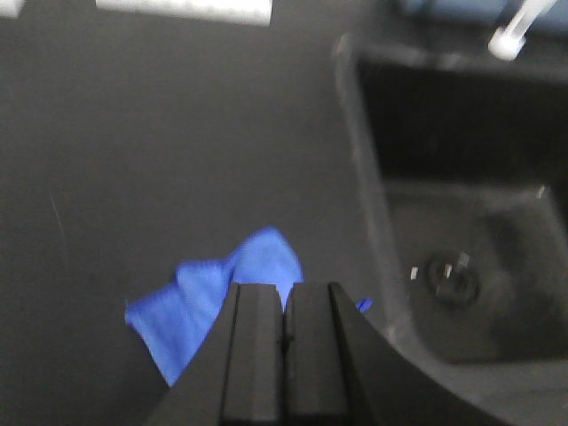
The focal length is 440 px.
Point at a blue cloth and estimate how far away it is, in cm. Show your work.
Position in the image: (209, 306)
Opposite edges: (146, 346), (291, 247)
Size in the image = √((291 - 146)² + (346 - 247)²) = 176 px
True size ≈ 13.4 cm
Distance from the camera = focal length × true size / size in the image = 440 × 13.4 / 176 = 33.5 cm
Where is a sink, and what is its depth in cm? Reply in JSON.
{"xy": [453, 222], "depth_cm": 82.1}
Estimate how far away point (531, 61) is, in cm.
66.4
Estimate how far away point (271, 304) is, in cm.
10.4
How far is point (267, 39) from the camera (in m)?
0.575
